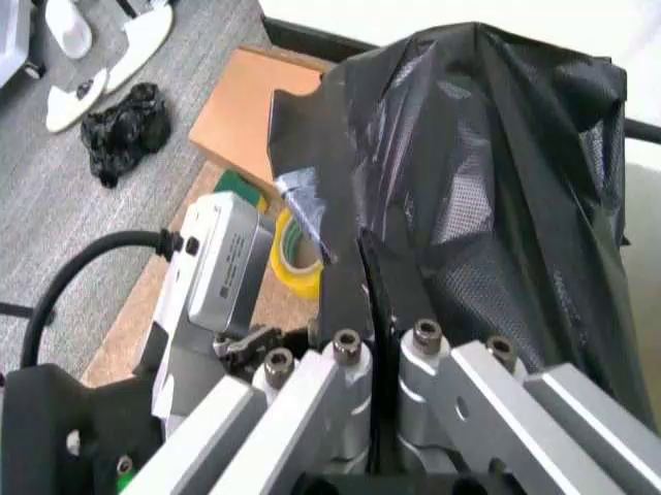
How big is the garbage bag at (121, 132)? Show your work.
True span ≈ 21.5 cm
Edges: (90, 159), (163, 98)
Span in the image = √((163 - 90)² + (159 - 98)²) = 95 px
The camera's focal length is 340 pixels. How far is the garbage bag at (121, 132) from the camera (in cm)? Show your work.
Depth = focal length × true span / span in the image = 340 × 21.5 / 95 = 76.9 cm
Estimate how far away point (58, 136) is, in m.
0.995
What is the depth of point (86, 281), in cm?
74.5
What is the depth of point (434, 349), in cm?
8.5
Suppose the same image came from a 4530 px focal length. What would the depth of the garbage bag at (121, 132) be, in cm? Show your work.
Depth = focal length × true span / span in the image = 4530 × 21.5 / 95 = 1025.2 cm
